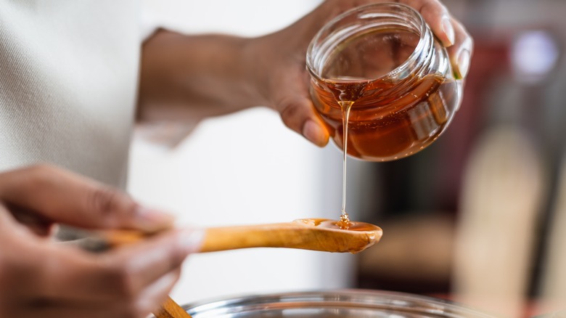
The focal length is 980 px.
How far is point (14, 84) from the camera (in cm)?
59.8
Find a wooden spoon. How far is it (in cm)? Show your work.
Position in the image: (273, 236)
Edges: (97, 238), (380, 236)
Apparent span = √((380 − 97)² + (238 − 236)²) = 283 px
Actual span ≈ 13.9 cm
Distance from the camera = focal length × actual span ÷ apparent span = 980 × 13.9 ÷ 283 = 48.1 cm
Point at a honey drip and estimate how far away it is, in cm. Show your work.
Position in the image: (345, 118)
Edges: (344, 229), (345, 101)
Apparent span = √((345 − 344)² + (229 − 101)²) = 128 px
Actual span ≈ 7.1 cm
Distance from the camera = focal length × actual span ÷ apparent span = 980 × 7.1 ÷ 128 = 54.4 cm
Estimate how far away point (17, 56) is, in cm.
59.9
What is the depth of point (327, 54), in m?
0.621
